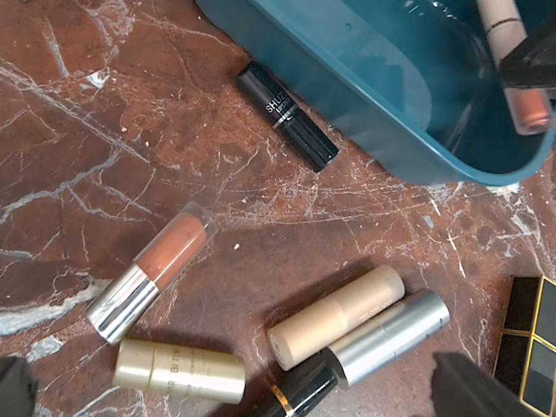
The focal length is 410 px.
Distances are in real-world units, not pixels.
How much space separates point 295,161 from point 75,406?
17.2cm

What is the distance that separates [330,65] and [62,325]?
7.35 inches

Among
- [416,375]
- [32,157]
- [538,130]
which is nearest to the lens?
[32,157]

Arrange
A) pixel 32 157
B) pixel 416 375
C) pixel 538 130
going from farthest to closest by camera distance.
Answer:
1. pixel 416 375
2. pixel 538 130
3. pixel 32 157

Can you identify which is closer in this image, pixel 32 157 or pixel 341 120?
pixel 32 157

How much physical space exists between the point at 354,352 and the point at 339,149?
0.115 m

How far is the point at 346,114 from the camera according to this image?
0.826ft

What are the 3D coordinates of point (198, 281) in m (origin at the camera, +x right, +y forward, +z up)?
(-0.046, 0.235, -0.037)

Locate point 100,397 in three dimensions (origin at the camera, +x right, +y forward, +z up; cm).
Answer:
(-8.9, 21.1, -8.6)

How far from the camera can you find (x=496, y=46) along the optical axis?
0.851 feet

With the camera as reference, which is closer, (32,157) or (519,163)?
(32,157)

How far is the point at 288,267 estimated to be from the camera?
0.256m

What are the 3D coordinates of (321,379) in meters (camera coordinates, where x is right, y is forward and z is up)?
(0.020, 0.234, -0.081)

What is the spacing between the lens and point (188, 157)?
24.1cm

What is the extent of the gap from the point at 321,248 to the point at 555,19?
0.170 meters

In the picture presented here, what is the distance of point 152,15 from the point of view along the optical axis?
243 millimetres

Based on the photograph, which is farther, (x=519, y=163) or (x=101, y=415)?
(x=519, y=163)

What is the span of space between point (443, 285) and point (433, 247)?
0.022m

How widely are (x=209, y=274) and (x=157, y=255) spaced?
0.038 m

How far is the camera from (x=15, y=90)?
20.9 cm

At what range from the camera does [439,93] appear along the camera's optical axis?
1.020 feet

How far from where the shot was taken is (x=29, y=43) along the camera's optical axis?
21.4 centimetres

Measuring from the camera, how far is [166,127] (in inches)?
9.37
